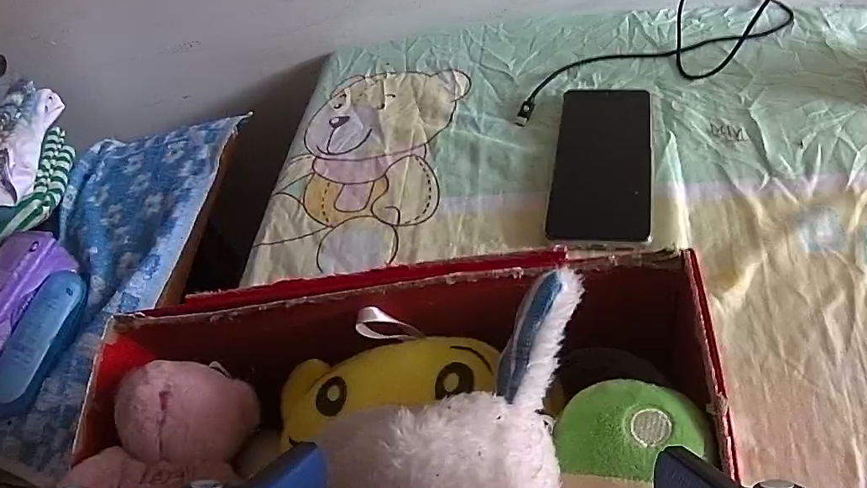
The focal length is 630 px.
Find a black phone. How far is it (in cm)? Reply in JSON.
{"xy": [601, 164], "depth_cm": 44.7}
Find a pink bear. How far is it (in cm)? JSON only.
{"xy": [173, 416], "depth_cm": 24.1}
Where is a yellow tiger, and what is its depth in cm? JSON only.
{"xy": [399, 378], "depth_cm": 25.3}
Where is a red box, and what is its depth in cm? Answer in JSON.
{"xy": [710, 340], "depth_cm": 22.5}
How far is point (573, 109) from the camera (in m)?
0.485
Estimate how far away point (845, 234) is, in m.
0.386
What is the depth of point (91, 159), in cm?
63.8
